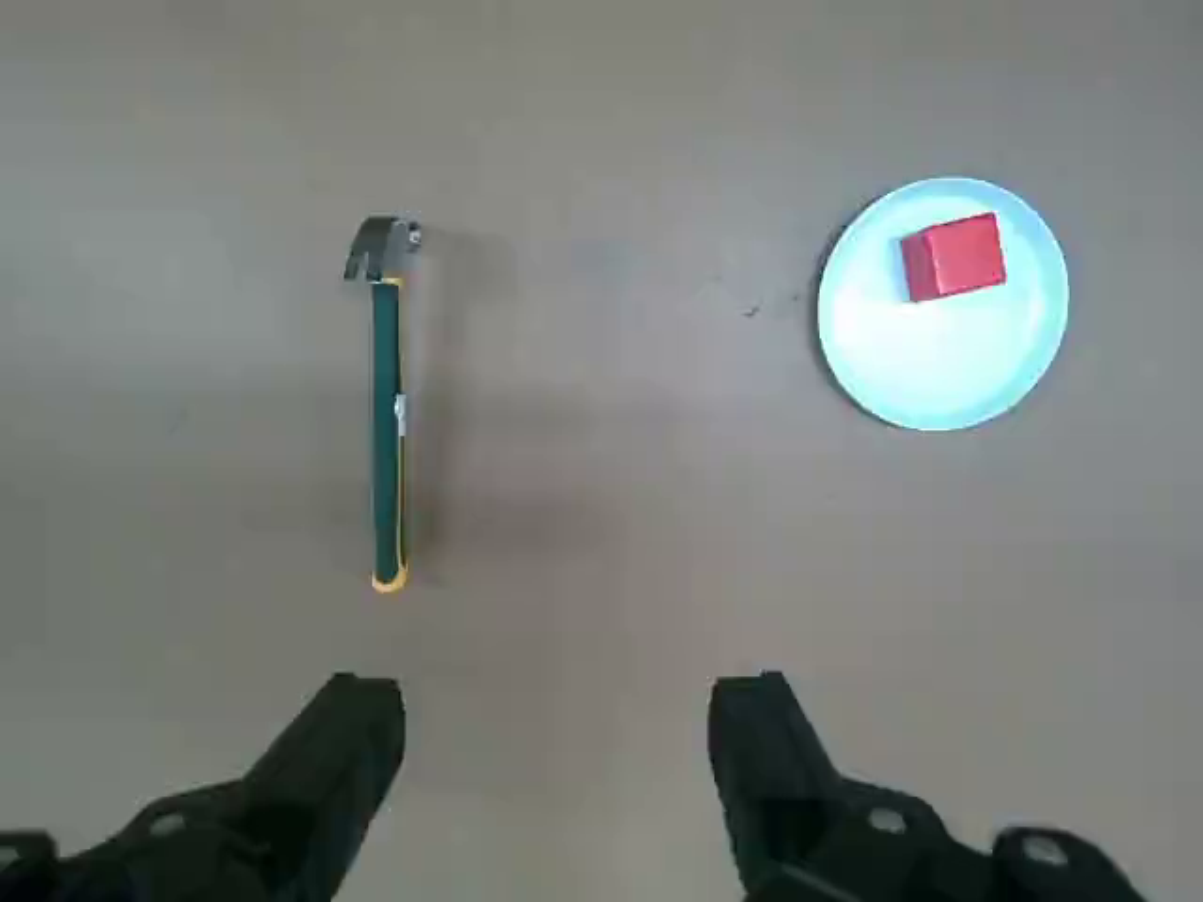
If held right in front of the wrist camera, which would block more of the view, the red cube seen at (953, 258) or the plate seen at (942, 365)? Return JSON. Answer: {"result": "the plate"}
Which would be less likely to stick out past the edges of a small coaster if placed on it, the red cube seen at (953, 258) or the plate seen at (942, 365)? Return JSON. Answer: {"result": "the red cube"}
